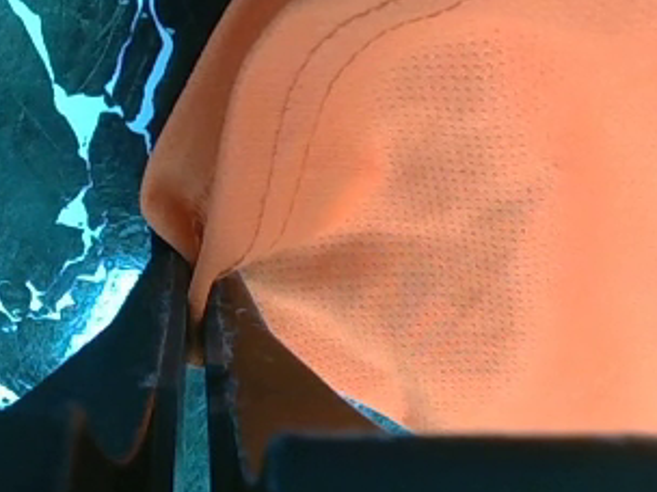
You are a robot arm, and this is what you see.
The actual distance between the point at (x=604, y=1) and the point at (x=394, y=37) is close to 1.2 inches.
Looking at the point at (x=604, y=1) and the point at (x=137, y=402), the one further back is the point at (x=604, y=1).
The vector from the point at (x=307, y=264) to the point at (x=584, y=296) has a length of 2.1 inches.
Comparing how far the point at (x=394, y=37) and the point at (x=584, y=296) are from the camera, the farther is the point at (x=584, y=296).
